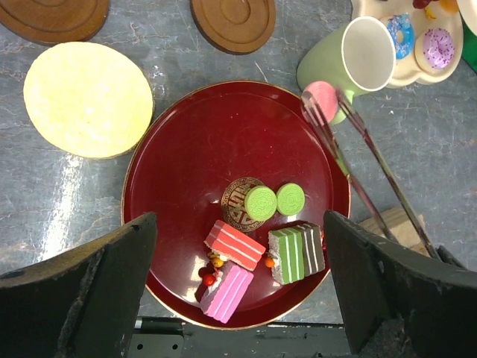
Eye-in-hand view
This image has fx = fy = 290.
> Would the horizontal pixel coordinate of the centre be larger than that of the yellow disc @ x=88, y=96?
yes
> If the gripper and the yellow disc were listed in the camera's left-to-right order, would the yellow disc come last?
no
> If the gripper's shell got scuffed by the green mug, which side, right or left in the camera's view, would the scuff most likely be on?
right
